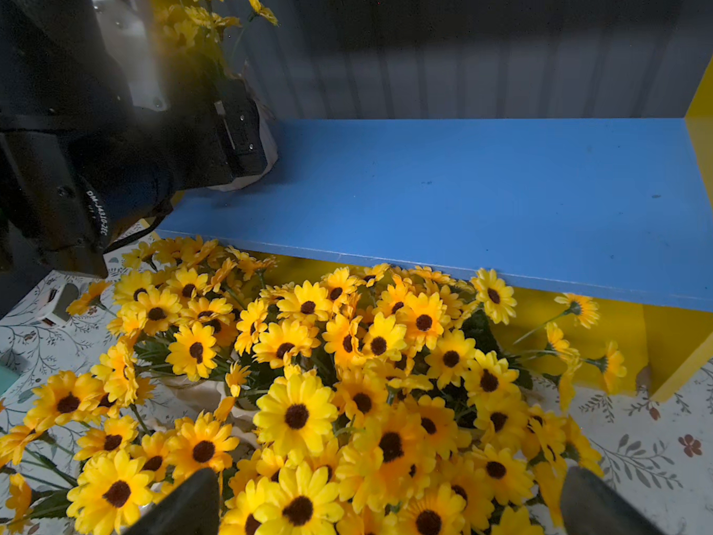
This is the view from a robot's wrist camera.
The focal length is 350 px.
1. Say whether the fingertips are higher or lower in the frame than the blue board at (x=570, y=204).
lower
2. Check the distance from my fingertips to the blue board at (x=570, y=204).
10.5 in
